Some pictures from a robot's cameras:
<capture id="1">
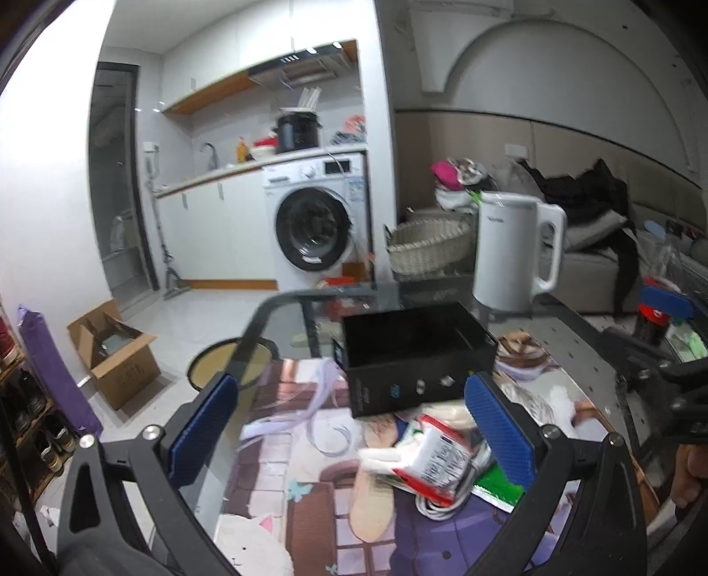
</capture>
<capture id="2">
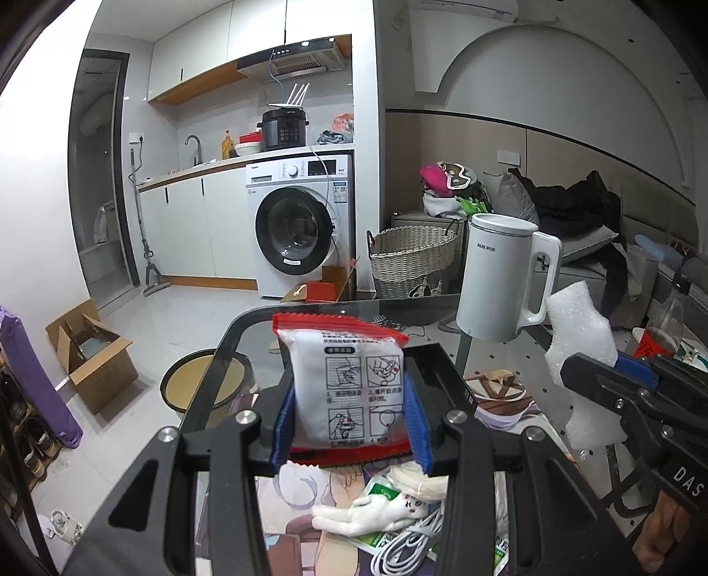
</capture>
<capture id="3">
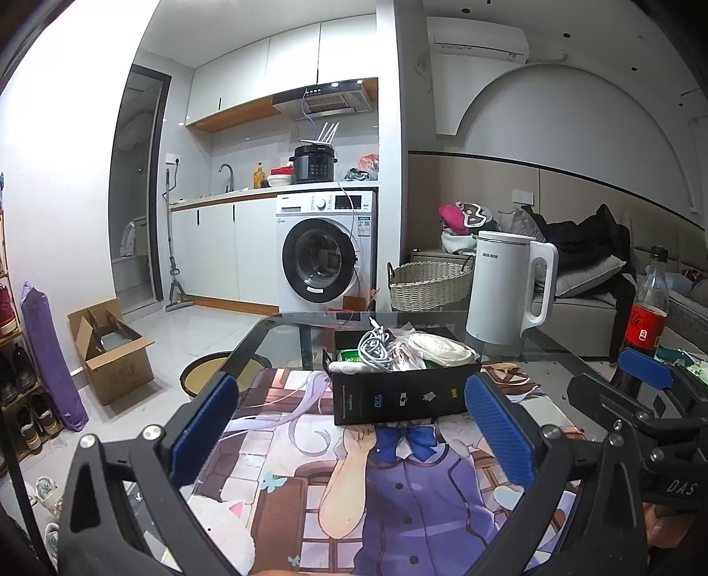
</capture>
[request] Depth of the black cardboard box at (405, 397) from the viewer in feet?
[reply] Approx. 1.0 feet.
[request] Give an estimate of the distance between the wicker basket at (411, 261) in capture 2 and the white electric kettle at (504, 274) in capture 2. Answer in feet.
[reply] Approx. 2.5 feet.
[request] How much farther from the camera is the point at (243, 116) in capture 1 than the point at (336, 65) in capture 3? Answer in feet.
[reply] 1.5 feet.
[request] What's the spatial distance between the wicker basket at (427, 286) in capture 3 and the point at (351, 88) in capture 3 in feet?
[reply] Approx. 4.8 feet.
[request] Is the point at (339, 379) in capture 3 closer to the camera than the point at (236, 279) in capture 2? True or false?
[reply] True.
